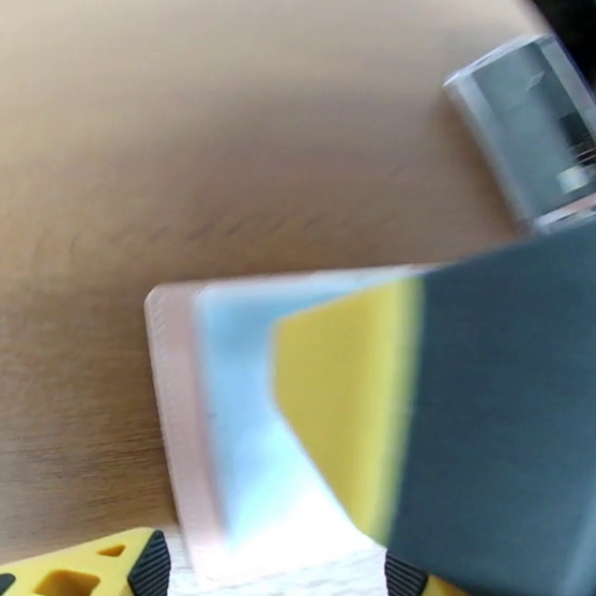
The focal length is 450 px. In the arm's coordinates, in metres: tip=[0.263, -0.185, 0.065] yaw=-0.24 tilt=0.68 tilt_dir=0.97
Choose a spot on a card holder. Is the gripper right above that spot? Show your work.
Card holder: at (197, 432)
Spot straight below the gripper: (246, 489)
Error right in the picture ≈ -0.016 m
Error up in the picture ≈ 0.020 m
Picture right, in the arm's axes = (cos(yaw), sin(yaw)) = (cos(-0.24), sin(-0.24)) = (0.971, -0.238)
Picture up, in the arm's axes = (-sin(yaw), cos(yaw)) = (0.238, 0.971)
Move = error right × picture right + error up × picture up = -0.016 × (0.971, -0.238) + 0.020 × (0.238, 0.971) = (-0.011, 0.023) m
New position = tip + move = (0.263, -0.185) + (-0.011, 0.023) = (0.252, -0.162) m
Length of the move = √((-0.011)² + 0.023²) = 0.025 m
Lined up (within 0.02 m)? 0.025 ≥ 0.02, so no
